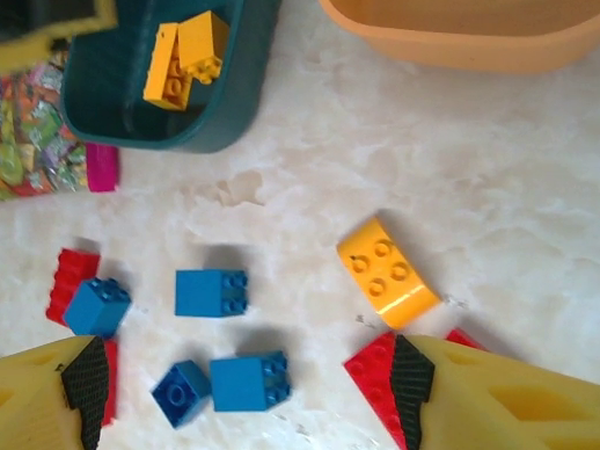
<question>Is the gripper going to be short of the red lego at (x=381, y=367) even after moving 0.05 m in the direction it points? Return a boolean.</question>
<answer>True</answer>
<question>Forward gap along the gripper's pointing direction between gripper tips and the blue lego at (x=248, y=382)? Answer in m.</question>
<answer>0.13 m</answer>
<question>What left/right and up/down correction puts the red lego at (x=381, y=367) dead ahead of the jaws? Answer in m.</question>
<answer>0.07 m right; 0.13 m down</answer>
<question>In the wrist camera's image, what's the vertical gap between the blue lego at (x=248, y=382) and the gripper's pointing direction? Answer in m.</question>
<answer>0.16 m down</answer>
